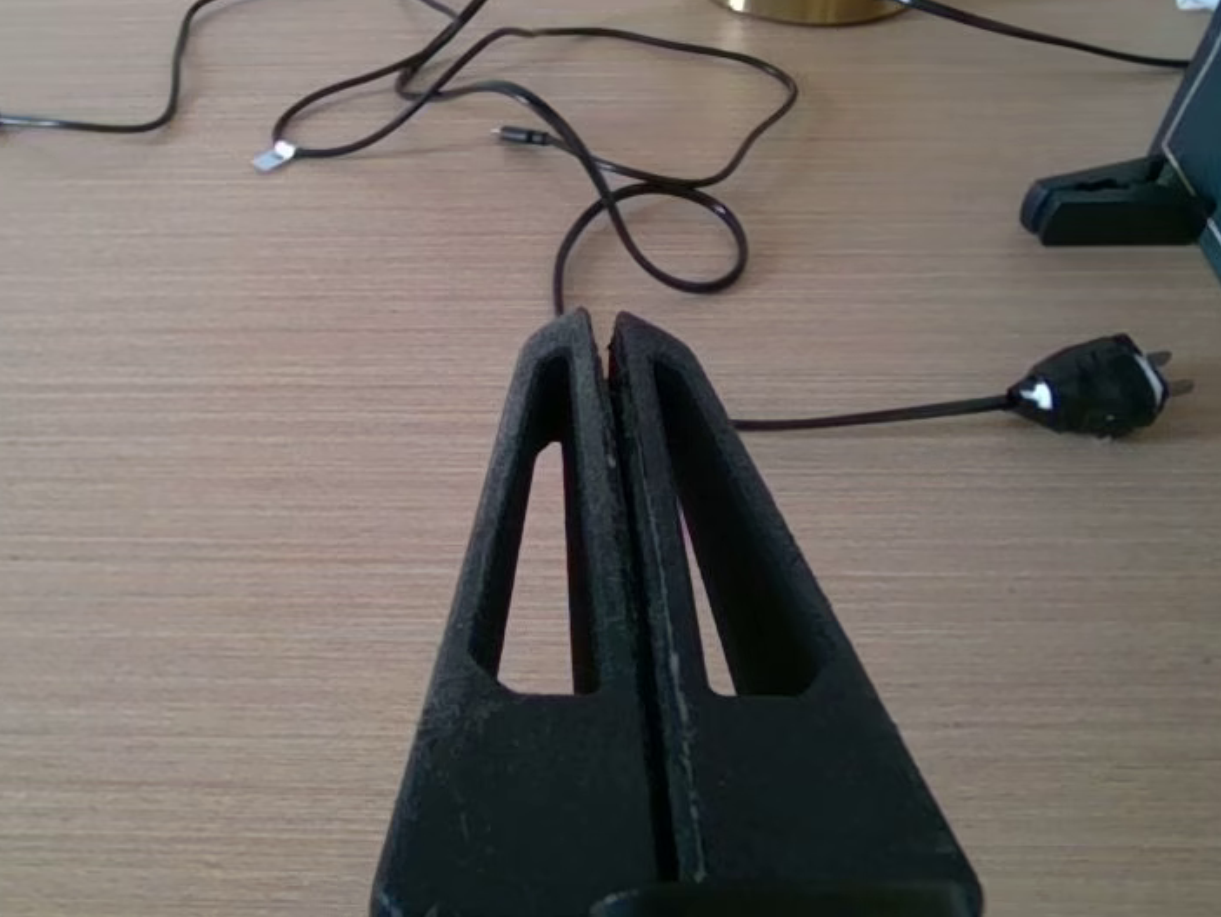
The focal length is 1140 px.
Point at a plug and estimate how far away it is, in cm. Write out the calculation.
Pixel: (1096, 390)
Opposite edges: (1016, 413), (1160, 372)
Span in the image = √((1160 − 1016)² + (413 − 372)²) = 150 px
Real span ≈ 4.8 cm
Depth = focal length × real span ÷ span in the image = 1140 × 4.8 ÷ 150 = 36.5 cm
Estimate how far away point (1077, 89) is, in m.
0.485
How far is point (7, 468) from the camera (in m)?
0.355
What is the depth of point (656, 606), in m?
0.088
